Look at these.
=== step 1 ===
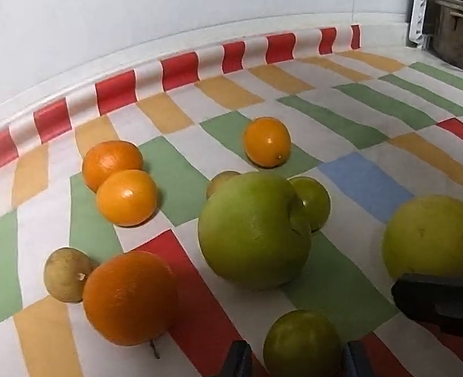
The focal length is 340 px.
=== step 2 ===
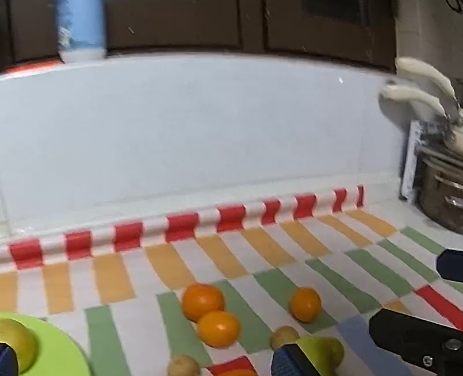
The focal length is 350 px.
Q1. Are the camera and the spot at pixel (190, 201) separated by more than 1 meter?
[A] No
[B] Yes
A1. [A] No

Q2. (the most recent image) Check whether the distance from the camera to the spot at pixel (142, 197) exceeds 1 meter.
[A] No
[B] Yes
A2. [A] No

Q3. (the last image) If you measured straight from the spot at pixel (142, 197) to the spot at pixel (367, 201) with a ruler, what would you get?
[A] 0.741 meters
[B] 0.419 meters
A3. [B] 0.419 meters

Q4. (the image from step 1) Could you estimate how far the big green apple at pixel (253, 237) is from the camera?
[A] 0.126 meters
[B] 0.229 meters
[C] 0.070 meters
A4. [A] 0.126 meters

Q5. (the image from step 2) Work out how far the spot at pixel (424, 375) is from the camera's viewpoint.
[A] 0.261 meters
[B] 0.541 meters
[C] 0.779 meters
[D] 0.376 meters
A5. [A] 0.261 meters

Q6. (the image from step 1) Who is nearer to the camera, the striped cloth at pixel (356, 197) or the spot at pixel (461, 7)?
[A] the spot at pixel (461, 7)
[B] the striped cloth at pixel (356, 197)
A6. [B] the striped cloth at pixel (356, 197)

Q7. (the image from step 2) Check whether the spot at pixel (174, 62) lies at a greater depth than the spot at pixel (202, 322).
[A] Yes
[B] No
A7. [A] Yes

